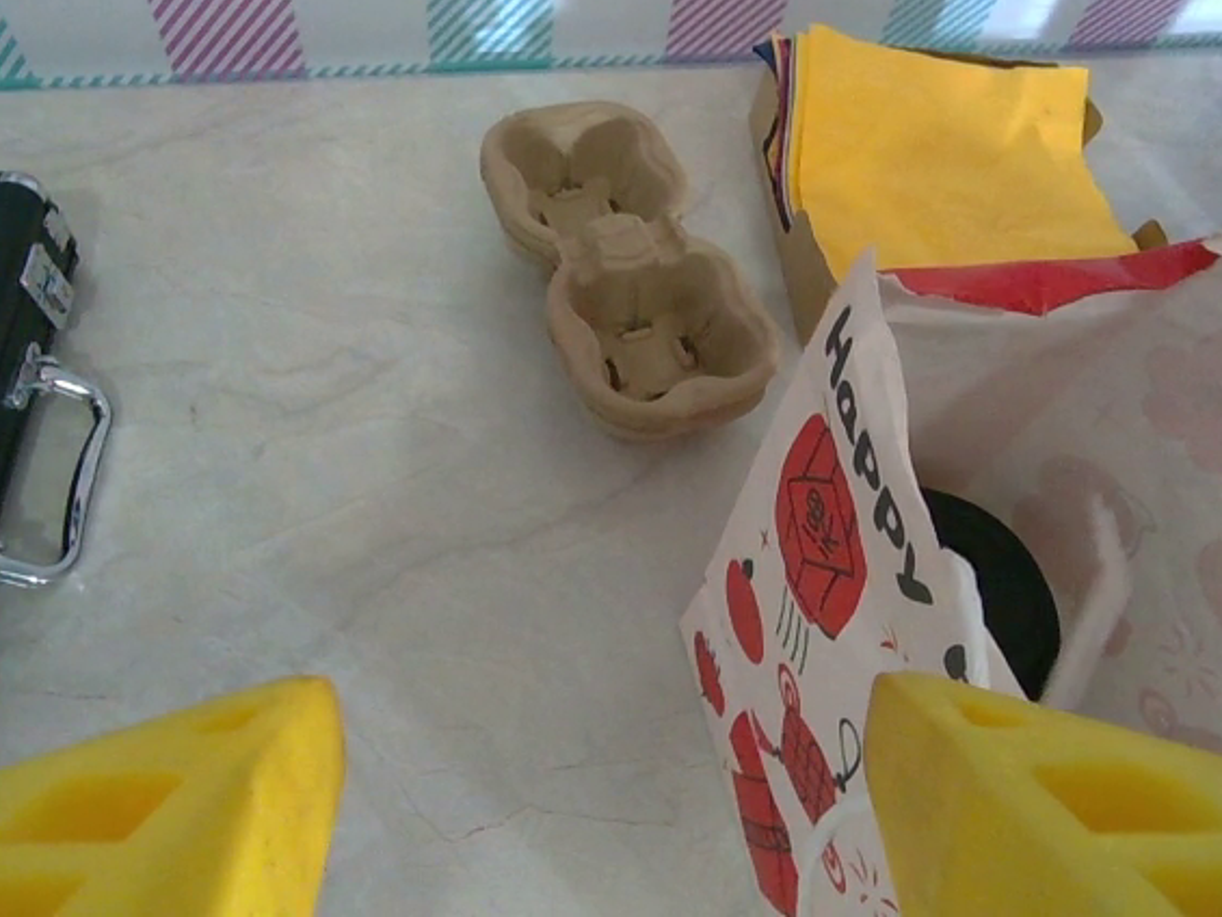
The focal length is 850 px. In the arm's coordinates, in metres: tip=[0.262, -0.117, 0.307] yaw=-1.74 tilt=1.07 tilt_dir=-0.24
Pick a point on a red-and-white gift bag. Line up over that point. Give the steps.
Red-and-white gift bag: at (1052, 392)
Going straight down, the gripper lands at: (508, 913)
Gap right in the image ~ 0.162 m
Gap up in the image ~ 0.134 m
Image right, in the arm's axes = (cos(yaw), sin(yaw)) = (cos(-1.74), sin(-1.74)) = (-0.168, -0.986)
Image up, in the arm's axes = (-sin(yaw), cos(yaw)) = (0.986, -0.168)
Move = gap right * image right + gap up * image up = 0.162 * (-0.168, -0.986) + 0.134 * (0.986, -0.168) = (0.105, -0.182) m
New position = tip + move = (0.262, -0.117) + (0.105, -0.182) = (0.367, -0.299) m
Length of the move = sqrt(0.105**2 + (-0.182)**2) = 0.210 m
Lined up already (within 0.02 m)? 0.210 >= 0.02, so no
